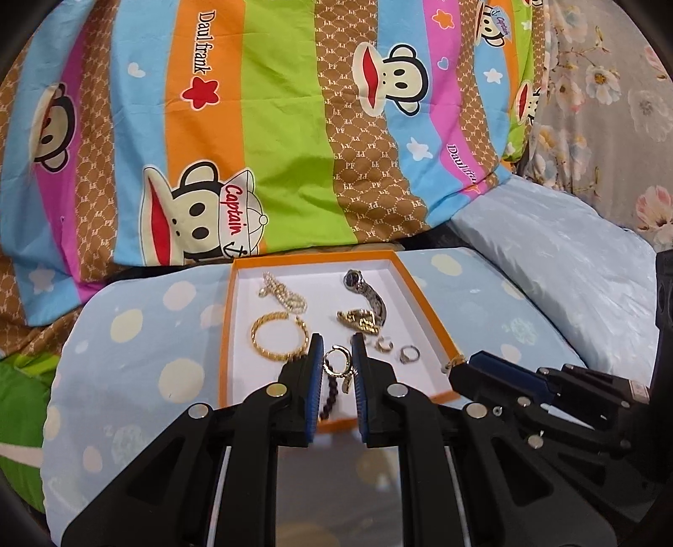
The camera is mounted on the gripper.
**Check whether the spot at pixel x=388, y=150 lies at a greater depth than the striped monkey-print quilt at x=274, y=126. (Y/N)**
Y.

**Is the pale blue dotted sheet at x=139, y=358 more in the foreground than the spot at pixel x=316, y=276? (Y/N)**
Y.

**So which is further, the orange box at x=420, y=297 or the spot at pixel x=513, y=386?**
The orange box at x=420, y=297.

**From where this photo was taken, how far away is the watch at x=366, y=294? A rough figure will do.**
304 millimetres.

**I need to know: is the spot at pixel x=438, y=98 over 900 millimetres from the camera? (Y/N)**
N.

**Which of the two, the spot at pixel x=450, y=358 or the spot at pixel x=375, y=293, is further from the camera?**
The spot at pixel x=375, y=293.

